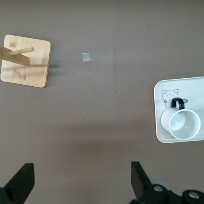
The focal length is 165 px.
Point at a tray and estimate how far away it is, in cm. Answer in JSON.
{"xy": [160, 127], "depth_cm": 57.4}
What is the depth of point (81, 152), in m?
0.59
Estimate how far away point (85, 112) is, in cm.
58.0
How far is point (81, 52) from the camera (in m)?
0.56
